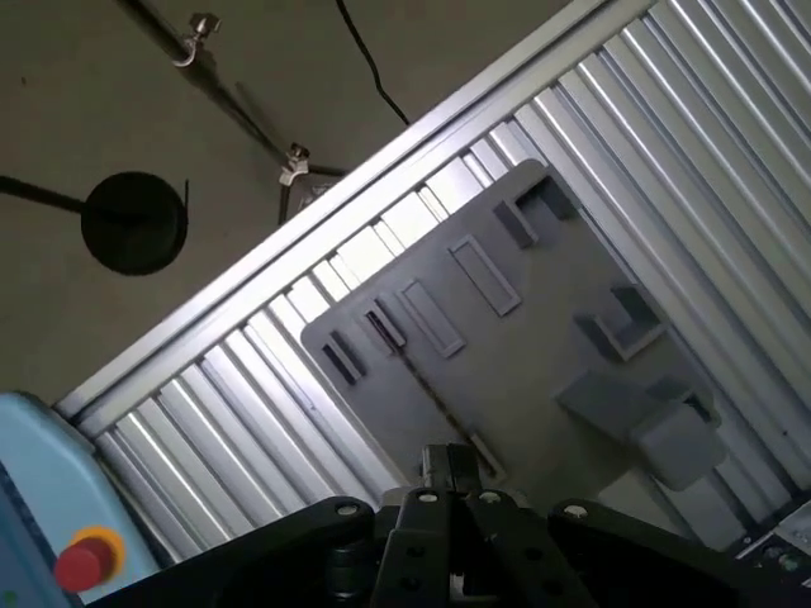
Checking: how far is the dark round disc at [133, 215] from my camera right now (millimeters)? 1126 mm
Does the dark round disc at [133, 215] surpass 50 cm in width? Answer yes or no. no
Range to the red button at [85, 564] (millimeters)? 303 mm
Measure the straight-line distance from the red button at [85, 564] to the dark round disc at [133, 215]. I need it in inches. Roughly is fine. 39 in
